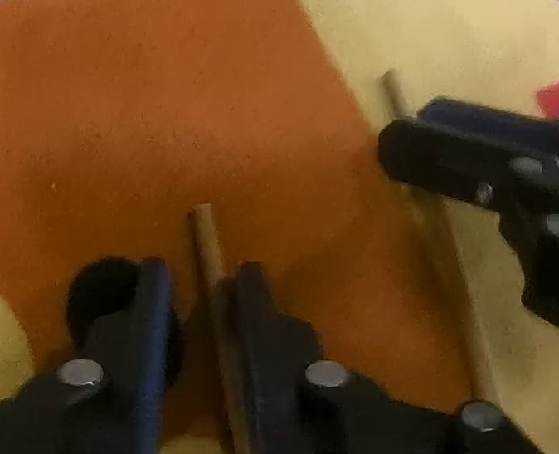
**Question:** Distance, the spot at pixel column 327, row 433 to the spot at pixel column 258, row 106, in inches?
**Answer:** about 3.8 inches

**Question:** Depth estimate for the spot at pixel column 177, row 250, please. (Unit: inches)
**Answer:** about 5.1 inches

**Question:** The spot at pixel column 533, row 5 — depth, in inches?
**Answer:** about 8.0 inches

